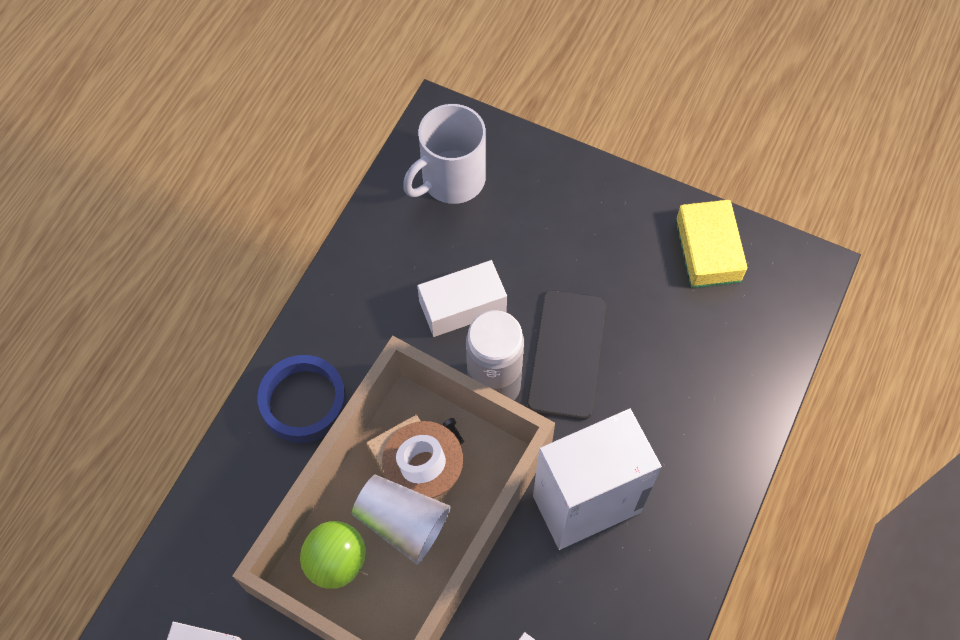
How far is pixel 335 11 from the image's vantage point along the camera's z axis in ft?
8.411

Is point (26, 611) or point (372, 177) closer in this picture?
point (372, 177)

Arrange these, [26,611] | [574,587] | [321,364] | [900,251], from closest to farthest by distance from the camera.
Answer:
[574,587]
[321,364]
[26,611]
[900,251]

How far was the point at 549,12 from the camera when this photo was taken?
100.78 inches

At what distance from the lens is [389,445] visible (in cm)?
123.8

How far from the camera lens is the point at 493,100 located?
246.2cm

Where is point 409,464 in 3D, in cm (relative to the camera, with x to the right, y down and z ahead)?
(-7.5, 15.3, 122.8)

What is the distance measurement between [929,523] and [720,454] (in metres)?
0.604

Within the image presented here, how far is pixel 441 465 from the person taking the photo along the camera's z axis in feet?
3.945

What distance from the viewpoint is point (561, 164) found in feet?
4.686

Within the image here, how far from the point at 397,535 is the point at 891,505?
4.094 ft

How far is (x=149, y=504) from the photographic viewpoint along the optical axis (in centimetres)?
209.6

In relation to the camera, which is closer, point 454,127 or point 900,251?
point 454,127

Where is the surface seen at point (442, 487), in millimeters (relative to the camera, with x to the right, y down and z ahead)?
(-39, 176, 1215)

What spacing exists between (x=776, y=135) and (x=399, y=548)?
1563 millimetres

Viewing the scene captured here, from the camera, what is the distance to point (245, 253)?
7.580ft

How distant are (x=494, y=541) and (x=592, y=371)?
225 millimetres
